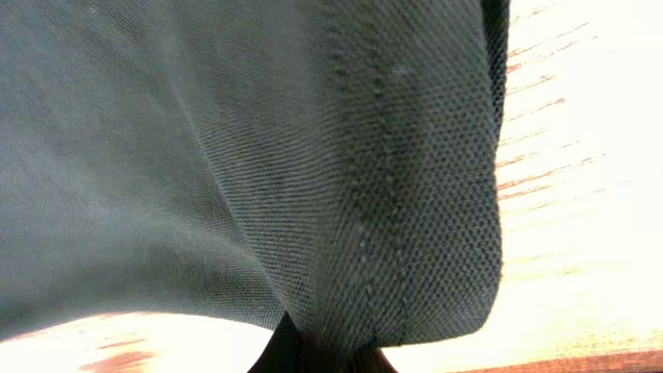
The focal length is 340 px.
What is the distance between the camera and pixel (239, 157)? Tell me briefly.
Close to 10.0cm.
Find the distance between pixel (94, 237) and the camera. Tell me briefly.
I'd estimate 16.3cm.
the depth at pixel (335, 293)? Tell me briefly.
Roughly 7.6cm.
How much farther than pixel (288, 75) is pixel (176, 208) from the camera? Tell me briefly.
Close to 5.2cm.
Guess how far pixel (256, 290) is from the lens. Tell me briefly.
About 15.2cm.
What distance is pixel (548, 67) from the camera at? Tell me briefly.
Maybe 9.3cm.
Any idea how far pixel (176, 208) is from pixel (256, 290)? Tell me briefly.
5.0cm or so.
